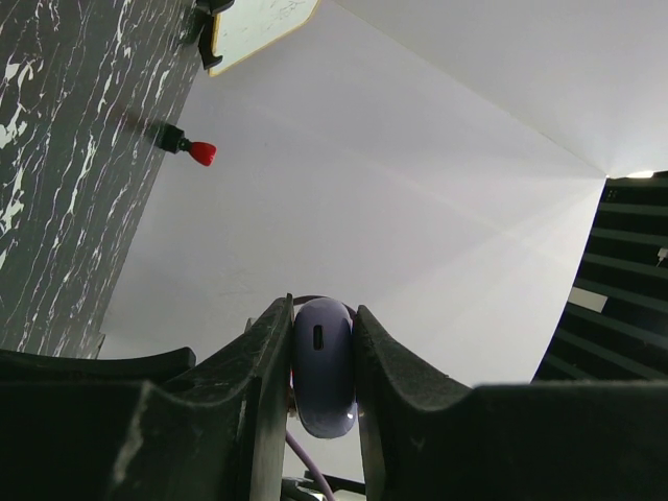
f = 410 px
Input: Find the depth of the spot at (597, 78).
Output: approx. 697 millimetres
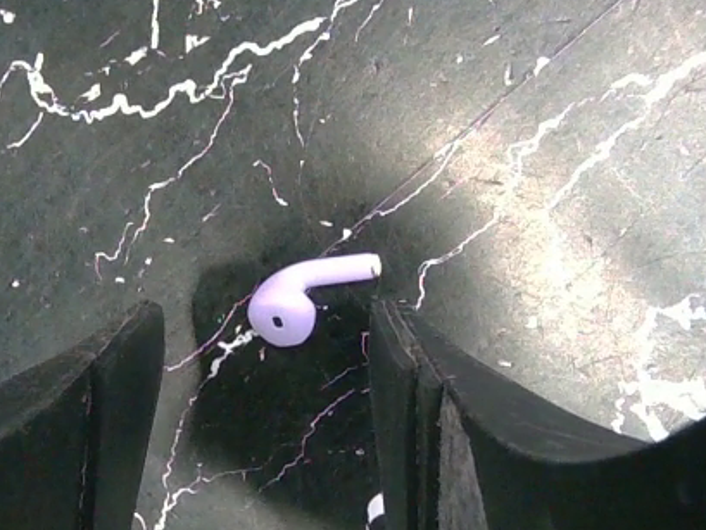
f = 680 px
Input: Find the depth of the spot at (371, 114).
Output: approx. 162 millimetres
